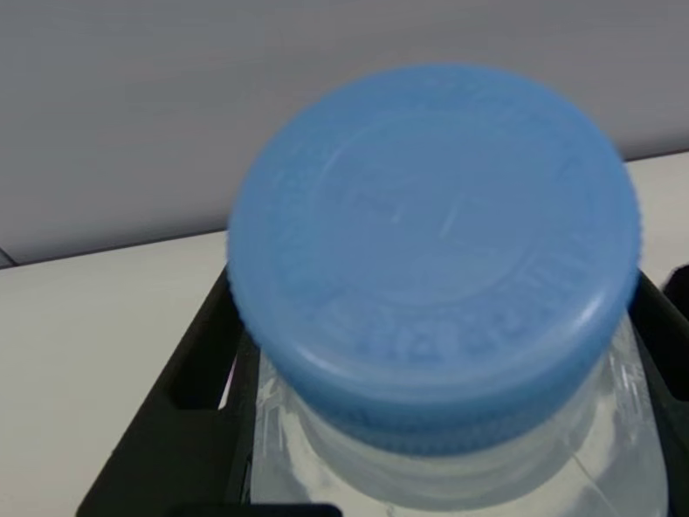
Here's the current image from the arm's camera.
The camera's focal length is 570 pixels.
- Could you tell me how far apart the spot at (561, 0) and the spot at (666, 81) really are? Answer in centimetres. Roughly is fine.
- Around 7 centimetres
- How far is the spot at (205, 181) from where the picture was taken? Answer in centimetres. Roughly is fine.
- Around 28 centimetres
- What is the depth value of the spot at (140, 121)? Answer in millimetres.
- Around 254 millimetres
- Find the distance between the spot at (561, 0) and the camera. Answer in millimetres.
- Around 216 millimetres
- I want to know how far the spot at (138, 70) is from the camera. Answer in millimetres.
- Around 235 millimetres
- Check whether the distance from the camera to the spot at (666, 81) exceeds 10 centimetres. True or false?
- True
